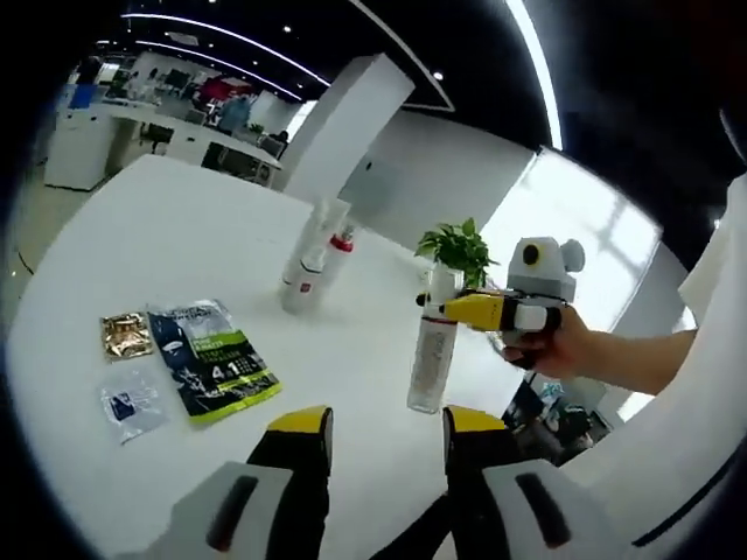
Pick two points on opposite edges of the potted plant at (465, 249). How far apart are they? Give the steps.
Real size: about 32.8 cm
Edge pixels: (433, 229), (489, 264)
Apparent size = sqrt((489 - 433)^2 + (264 - 229)^2) = 66 px
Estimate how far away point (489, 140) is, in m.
2.478
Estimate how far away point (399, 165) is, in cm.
315.7
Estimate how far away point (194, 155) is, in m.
1.358
